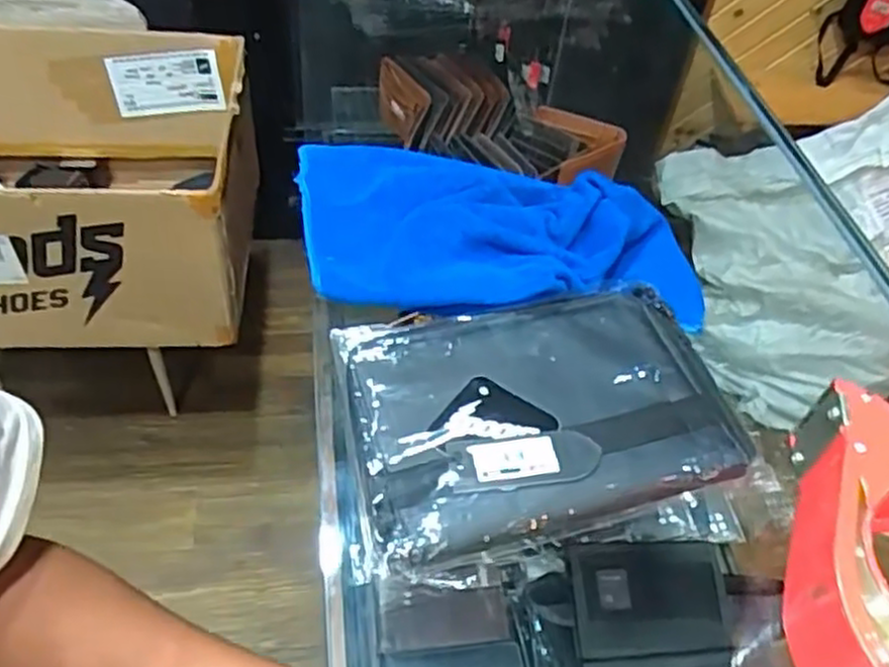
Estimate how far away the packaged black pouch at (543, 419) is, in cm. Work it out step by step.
Edges: (358, 498), (752, 443)
Real span: about 21.2 cm
Apparent span = sqrt((752 - 358)^2 + (498 - 443)^2) = 398 px
Focal length: about 770 px
Distance from the camera = focal length * real span / apparent span = 770 * 21.2 / 398 = 41.0 cm
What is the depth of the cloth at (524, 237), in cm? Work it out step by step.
Edges: (303, 219), (686, 257)
Real span: about 25.5 cm
Apparent span = sqrt((686 - 303)^2 + (257 - 219)^2) = 385 px
Distance from the camera = focal length * real span / apparent span = 770 * 25.5 / 385 = 51.0 cm
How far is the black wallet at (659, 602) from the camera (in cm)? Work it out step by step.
Edges: (573, 599), (727, 599)
Real span: about 12.7 cm
Apparent span = 727 - 573 = 154 px
Distance from the camera = focal length * real span / apparent span = 770 * 12.7 / 154 = 63.5 cm
